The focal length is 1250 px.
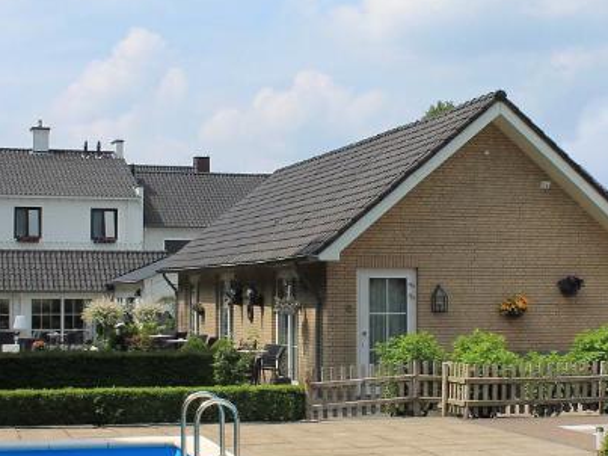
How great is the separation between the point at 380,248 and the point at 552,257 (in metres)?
3.84

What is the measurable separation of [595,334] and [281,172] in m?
14.4

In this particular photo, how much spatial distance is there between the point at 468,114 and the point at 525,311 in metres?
4.10

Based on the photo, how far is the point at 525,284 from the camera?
25.1 metres

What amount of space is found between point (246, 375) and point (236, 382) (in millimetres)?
244

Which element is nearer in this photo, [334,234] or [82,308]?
[334,234]

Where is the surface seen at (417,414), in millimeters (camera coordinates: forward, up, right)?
(21285, -3179, 1931)

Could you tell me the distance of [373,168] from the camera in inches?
1031

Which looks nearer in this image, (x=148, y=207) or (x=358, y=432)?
(x=358, y=432)

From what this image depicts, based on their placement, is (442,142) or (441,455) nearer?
(441,455)

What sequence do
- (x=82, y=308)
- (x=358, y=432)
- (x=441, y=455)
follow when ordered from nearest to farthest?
(x=441, y=455)
(x=358, y=432)
(x=82, y=308)

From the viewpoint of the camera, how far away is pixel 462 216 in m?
24.6

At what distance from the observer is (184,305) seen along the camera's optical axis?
36309mm

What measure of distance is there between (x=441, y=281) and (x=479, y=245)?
112 cm

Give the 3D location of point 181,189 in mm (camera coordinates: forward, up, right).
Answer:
(60290, 1840, -5864)

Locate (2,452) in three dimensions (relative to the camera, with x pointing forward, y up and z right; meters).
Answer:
(17.22, -3.09, -4.16)

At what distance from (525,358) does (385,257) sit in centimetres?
333

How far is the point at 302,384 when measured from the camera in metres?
21.1

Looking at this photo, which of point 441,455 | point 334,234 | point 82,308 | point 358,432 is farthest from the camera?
point 82,308

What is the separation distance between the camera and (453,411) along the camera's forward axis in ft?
69.2

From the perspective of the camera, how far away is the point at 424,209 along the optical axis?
24323mm

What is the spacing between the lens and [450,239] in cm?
2452

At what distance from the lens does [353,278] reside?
938 inches
